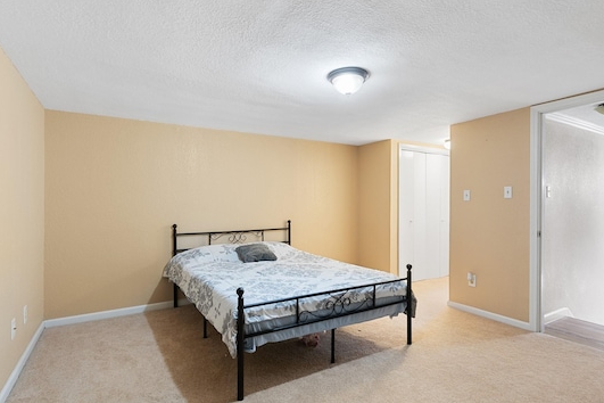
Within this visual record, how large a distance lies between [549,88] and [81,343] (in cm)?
465

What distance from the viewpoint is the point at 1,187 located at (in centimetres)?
214

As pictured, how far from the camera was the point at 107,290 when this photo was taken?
375 cm

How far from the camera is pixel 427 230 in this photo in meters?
5.54

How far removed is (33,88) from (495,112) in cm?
438

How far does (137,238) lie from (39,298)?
1.03 metres

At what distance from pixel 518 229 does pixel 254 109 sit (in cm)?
298

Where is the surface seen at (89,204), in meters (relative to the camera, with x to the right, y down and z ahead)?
(-2.29, 0.03, 3.66)

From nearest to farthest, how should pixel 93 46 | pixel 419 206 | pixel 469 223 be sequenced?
pixel 93 46
pixel 469 223
pixel 419 206

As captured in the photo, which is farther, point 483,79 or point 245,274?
point 245,274

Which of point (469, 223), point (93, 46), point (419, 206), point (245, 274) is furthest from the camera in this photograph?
point (419, 206)

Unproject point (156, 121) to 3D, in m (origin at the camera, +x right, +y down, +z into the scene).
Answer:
(-1.69, -0.93, 3.96)

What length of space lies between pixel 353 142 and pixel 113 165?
3.36m

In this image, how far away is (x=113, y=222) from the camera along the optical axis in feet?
12.4

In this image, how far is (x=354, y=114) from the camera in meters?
3.71

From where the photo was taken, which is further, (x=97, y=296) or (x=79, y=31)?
(x=97, y=296)

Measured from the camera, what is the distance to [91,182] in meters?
3.67

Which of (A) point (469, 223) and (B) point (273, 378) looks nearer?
(B) point (273, 378)

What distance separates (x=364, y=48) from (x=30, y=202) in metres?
2.95

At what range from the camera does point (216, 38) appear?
6.63ft

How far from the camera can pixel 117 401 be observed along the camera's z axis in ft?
7.14

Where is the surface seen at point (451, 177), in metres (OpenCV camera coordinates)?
(1.82, -0.30, 4.15)

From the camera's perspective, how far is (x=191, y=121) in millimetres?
3979
